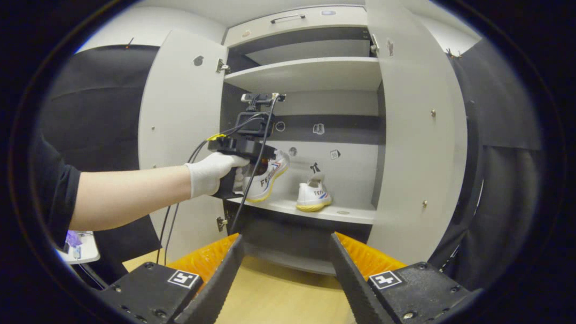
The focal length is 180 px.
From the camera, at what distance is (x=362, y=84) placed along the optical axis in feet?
1.66

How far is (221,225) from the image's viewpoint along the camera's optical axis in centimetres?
50.9

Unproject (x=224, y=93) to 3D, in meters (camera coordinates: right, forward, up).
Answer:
(-0.211, 0.503, 0.264)

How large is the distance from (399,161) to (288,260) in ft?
1.44

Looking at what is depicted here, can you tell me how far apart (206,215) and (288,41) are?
71.4 centimetres

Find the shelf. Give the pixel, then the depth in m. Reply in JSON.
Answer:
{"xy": [344, 214], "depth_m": 0.393}

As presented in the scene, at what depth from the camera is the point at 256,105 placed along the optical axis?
378 millimetres

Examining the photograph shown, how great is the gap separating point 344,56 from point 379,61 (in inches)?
13.18

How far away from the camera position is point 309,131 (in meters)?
0.67

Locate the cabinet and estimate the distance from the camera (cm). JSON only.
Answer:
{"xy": [177, 108], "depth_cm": 34.6}

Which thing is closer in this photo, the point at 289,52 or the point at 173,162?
the point at 173,162

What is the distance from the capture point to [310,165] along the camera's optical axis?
675 millimetres

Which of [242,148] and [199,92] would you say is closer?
[242,148]

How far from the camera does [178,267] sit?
7.3 cm

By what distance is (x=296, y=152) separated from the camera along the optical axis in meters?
0.69

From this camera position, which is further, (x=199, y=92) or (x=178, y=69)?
(x=199, y=92)

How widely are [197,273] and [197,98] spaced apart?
47.8 centimetres

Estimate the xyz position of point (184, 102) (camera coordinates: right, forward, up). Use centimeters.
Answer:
(-27.0, 36.4, 18.0)

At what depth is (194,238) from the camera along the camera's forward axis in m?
0.40
